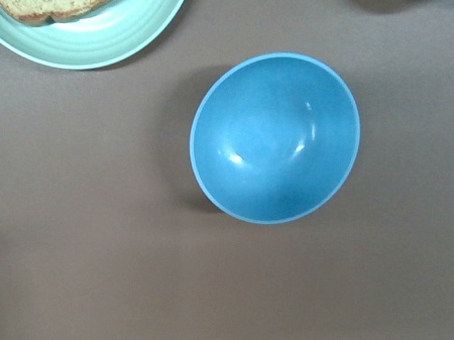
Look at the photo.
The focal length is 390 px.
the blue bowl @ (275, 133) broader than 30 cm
No.
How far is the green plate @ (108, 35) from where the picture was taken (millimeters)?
325 mm.
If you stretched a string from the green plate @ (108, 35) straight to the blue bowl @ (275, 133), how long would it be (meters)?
0.168 m.
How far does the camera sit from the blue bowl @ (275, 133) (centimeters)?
35.6 cm.
